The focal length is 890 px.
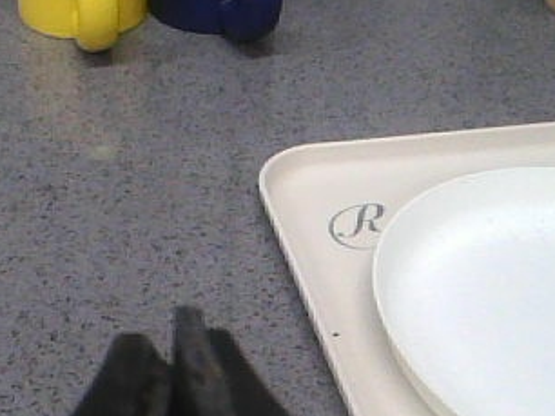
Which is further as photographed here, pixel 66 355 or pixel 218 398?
pixel 66 355

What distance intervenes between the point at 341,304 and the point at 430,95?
19.3 centimetres

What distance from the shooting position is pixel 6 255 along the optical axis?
1.262ft

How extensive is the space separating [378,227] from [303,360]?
3.62 inches

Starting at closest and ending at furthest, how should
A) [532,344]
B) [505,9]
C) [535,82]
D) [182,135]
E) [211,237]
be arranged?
1. [532,344]
2. [211,237]
3. [182,135]
4. [535,82]
5. [505,9]

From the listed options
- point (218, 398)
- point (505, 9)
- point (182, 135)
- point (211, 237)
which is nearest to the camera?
point (218, 398)

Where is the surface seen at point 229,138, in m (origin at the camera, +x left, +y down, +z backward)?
(0.026, -0.037, -0.475)

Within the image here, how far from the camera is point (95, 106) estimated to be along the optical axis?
49.1 cm

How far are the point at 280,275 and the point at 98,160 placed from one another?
123 millimetres

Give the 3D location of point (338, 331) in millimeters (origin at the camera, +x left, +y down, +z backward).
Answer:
(-24, 49, -364)

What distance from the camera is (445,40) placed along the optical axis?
58.3 centimetres

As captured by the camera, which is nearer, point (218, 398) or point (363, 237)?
point (218, 398)

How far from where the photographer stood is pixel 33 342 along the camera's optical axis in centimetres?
34.5

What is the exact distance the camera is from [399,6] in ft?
2.045

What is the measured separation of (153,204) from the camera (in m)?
0.423

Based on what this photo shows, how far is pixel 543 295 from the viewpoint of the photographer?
389 millimetres

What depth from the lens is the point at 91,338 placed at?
34.9 centimetres

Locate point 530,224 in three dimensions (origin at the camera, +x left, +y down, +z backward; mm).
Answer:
(-114, 7, -425)

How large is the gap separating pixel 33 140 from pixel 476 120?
0.241 m

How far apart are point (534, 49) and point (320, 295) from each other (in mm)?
277

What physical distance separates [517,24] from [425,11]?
0.059m

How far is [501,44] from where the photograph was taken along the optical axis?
582 mm

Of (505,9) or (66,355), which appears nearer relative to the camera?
(66,355)
